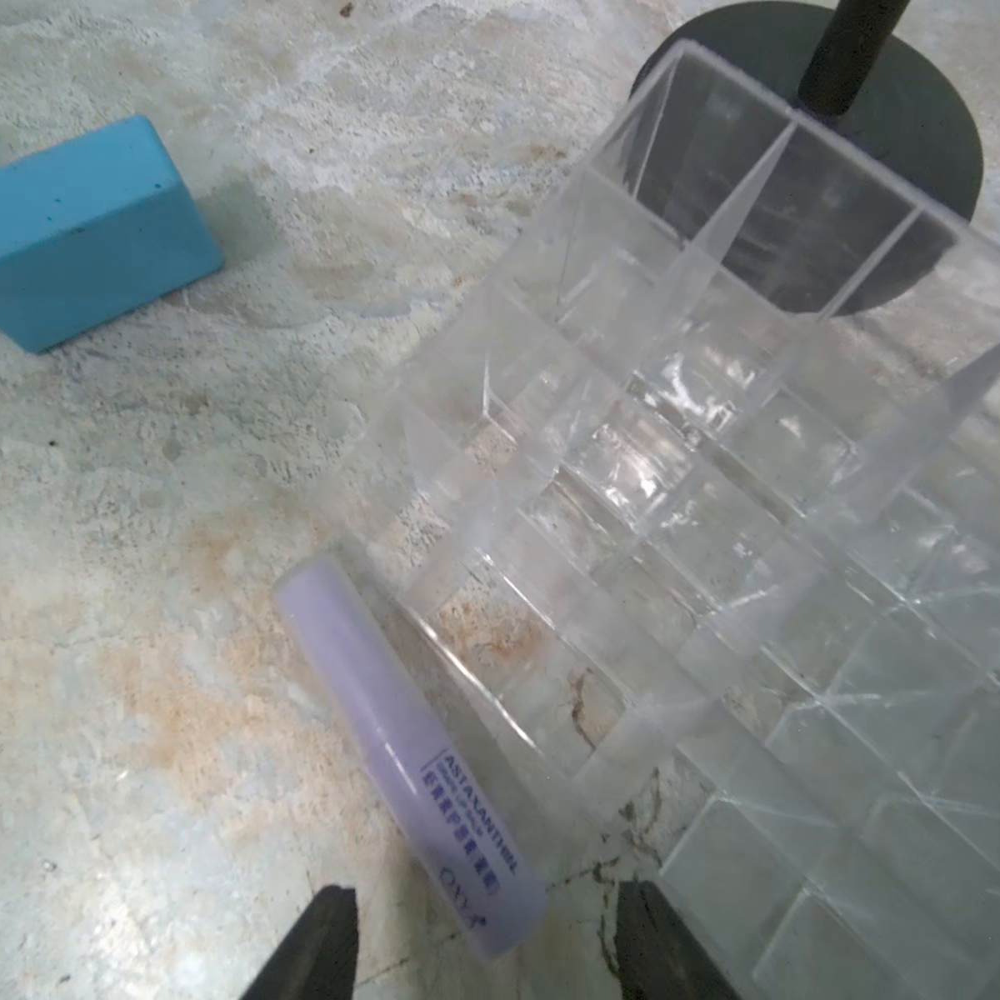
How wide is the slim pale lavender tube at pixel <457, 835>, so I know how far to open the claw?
~18 millimetres
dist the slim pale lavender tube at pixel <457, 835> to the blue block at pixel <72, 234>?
~147 millimetres
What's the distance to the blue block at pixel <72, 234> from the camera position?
~124 millimetres
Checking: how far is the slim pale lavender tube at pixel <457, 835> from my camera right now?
~115 millimetres
